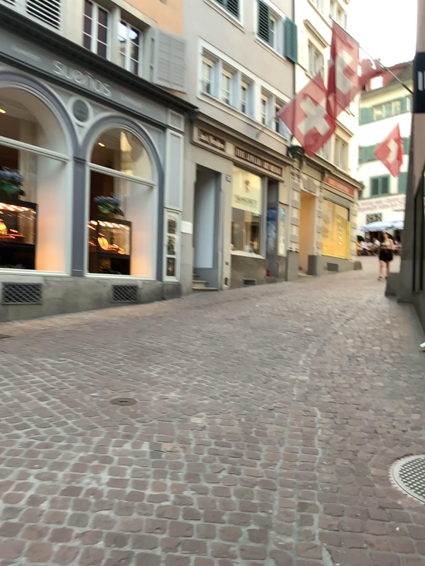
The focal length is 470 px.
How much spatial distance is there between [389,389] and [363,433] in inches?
39.6

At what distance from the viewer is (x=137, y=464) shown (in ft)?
8.20

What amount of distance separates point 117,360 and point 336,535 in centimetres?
286

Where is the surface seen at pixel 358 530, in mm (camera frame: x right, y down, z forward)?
(642, 1110, 2057)

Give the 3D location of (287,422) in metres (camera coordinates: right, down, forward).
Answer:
(0.52, 1.00, 3.25)

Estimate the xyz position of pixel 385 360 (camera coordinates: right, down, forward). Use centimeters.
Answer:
(178, 86, 483)

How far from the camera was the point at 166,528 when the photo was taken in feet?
6.55

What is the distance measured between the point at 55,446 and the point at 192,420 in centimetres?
92

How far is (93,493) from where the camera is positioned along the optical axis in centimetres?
220

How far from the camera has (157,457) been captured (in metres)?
2.59

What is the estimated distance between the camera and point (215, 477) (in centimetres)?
244

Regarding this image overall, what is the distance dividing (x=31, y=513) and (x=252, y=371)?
2.70 metres

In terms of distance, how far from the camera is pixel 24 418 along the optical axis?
9.73ft

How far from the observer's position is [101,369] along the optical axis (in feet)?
13.6

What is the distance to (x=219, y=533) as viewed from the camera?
6.57 feet

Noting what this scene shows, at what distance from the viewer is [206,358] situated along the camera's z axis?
4.83m
